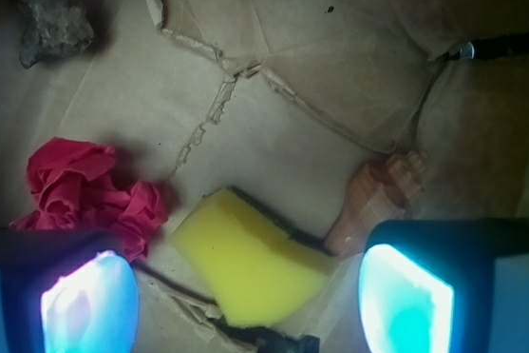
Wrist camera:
Prompt: Suppose the image is cut in two down the middle and only the right piece is saved. Is the shell in the saved piece? Return JSON.
Response: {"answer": "yes"}

Prompt: Which way, left or right, should the robot turn its wrist to bring the shell to the middle of the picture? Return JSON.
Response: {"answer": "right"}

